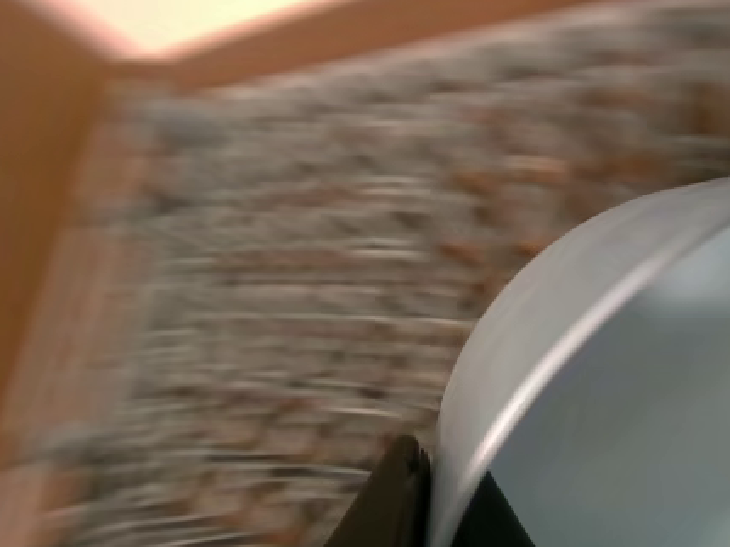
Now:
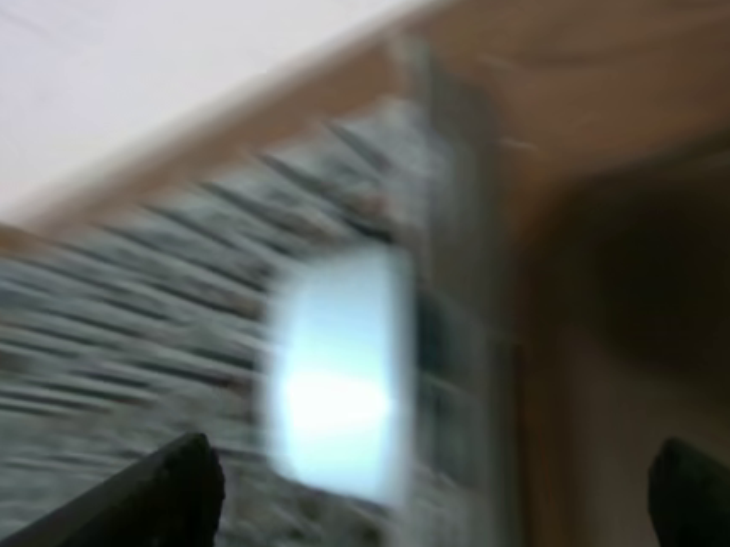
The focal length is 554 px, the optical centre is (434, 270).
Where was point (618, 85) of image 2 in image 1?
out of view
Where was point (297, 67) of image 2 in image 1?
out of view
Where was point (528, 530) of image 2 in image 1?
out of view
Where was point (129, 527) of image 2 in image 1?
on the gripper
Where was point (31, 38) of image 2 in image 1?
out of view
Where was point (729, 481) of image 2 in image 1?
on the gripper
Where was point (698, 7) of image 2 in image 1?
out of view
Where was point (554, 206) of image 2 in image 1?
out of view
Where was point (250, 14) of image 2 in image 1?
out of view
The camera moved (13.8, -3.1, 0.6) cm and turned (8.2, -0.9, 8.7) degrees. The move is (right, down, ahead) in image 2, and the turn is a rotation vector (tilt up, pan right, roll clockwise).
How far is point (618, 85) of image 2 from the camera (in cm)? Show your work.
In image 1: out of view, so can't triangulate
Depth ≈ 32.6 cm
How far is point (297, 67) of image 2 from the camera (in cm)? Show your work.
In image 1: out of view, so can't triangulate
Depth ≈ 49.6 cm
